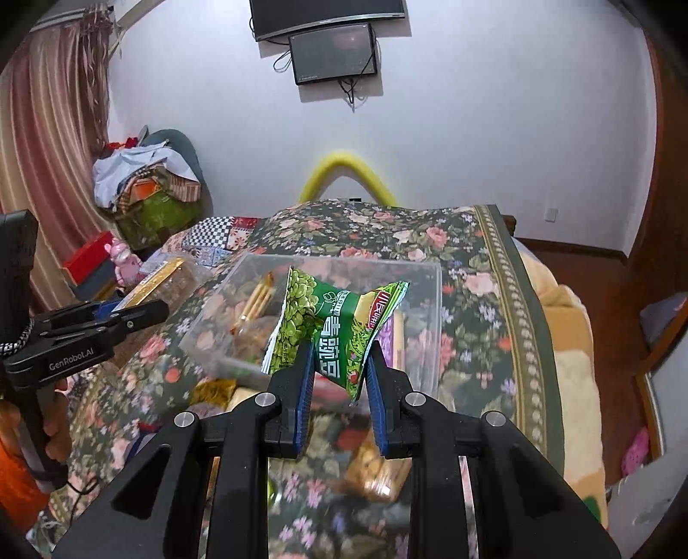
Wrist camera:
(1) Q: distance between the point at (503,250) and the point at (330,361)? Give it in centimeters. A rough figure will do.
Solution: 43 cm
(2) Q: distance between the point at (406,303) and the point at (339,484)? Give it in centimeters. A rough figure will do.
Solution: 23 cm
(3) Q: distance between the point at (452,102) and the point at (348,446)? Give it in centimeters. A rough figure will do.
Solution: 138 cm
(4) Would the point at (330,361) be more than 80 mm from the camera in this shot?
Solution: yes
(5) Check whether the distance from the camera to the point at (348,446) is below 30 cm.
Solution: yes
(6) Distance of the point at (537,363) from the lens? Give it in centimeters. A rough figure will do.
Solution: 22 cm
